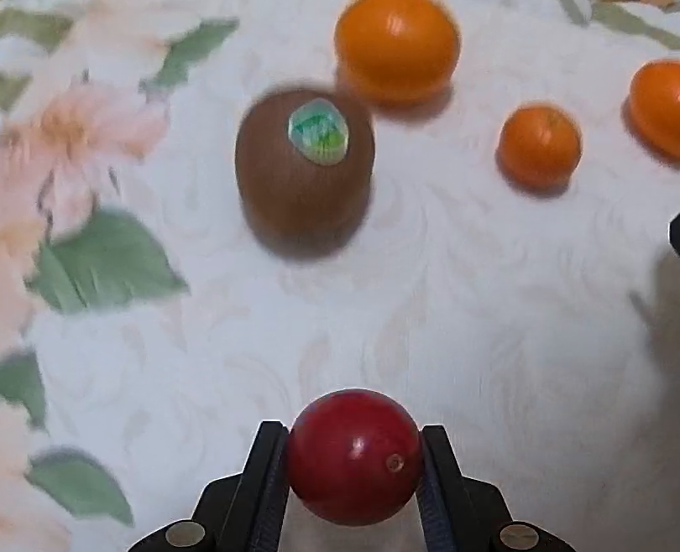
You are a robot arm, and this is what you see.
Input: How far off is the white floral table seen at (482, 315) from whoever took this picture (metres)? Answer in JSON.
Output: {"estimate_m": 0.188}
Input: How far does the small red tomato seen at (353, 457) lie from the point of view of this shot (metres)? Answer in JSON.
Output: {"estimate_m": 0.097}
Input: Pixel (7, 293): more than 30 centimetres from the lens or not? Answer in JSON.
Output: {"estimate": false}
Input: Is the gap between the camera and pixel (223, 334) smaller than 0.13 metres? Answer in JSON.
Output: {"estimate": false}
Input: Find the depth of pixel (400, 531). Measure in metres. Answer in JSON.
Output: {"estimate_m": 0.149}
